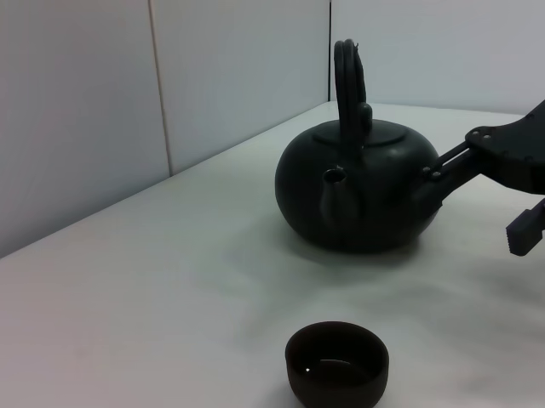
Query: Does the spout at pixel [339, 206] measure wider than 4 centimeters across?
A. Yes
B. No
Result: B
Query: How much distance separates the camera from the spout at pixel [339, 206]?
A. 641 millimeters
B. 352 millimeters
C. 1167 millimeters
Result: B
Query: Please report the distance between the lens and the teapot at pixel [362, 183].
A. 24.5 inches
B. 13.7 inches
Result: B
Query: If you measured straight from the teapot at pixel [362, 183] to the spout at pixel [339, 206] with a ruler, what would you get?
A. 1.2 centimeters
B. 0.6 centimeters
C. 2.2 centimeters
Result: C
